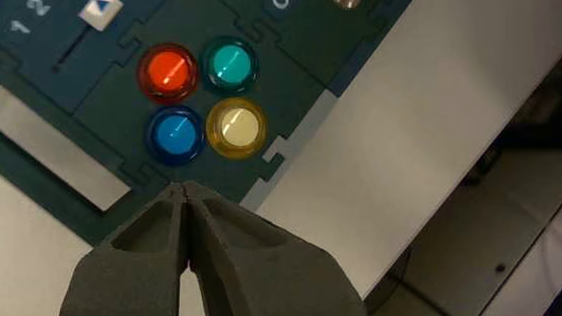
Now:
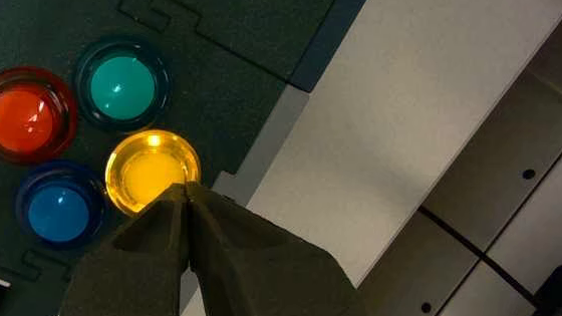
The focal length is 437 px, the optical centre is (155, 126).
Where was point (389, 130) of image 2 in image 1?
[385, 178]
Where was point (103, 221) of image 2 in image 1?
[199, 149]
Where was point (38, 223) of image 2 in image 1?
[161, 139]
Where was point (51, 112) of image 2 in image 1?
[185, 71]
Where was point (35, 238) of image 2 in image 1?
[154, 151]
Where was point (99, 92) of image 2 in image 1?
[217, 65]
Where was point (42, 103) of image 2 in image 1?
[184, 63]
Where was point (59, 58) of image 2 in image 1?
[195, 44]
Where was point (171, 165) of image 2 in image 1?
[249, 122]
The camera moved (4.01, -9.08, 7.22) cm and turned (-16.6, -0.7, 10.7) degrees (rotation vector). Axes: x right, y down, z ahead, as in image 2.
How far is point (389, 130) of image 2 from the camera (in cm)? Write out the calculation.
Match in image 1: (385, 178)
Lens distortion: small
Corrected for the turn = (385, 178) rotated by (16.6, 0.7, -10.7) degrees = (391, 5)
Disparity in y = 5 - 130 = -125 px
Pixels from centre = 5 - 126 = -121 px
Depth = (focal length * move down - pixels from centre * move ahead) / disparity = (437 * (-9.08) - (-121) * 7.22) / (-125) = (-3967.96 - (-873.62)) / (-125) = -3094.34 / (-125) = 24.8 cm
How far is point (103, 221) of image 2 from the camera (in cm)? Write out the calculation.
Match in image 1: (199, 149)
Lens distortion: small
Corrected for the turn = (199, 149) rotated by (16.6, 0.7, -10.7) degrees = (197, 12)
Disparity in y = 12 - 221 = -209 px
Pixels from centre = 12 - 126 = -114 px
Depth = (focal length * move down - pixels from centre * move ahead) / disparity = (437 * (-9.08) - (-114) * 7.22) / (-209) = (-3967.96 - (-823.08)) / (-209) = -3144.88 / (-209) = 15.0 cm
